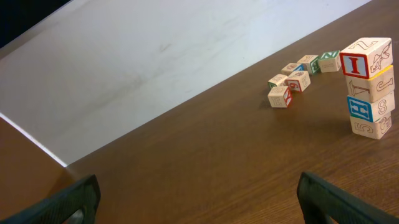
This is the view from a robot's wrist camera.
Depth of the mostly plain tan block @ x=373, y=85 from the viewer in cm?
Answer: 21.1
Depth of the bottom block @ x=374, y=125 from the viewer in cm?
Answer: 24.1
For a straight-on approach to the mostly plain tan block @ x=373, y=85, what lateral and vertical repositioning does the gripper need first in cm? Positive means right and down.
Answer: 18.3, -0.5
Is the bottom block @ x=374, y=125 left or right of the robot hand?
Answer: right
